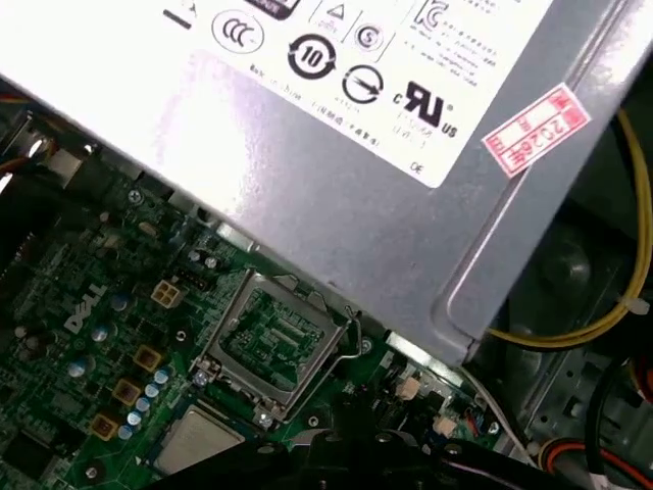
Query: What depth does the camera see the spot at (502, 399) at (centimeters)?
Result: approximately 18.8 cm
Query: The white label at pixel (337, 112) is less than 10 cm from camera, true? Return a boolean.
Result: true
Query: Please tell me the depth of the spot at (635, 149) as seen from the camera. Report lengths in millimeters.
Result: approximately 124 mm
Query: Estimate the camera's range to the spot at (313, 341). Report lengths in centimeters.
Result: approximately 19.6 cm
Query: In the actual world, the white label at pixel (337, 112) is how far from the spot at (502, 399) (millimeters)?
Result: approximately 178 mm
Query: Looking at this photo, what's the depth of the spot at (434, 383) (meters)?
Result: approximately 0.194 m
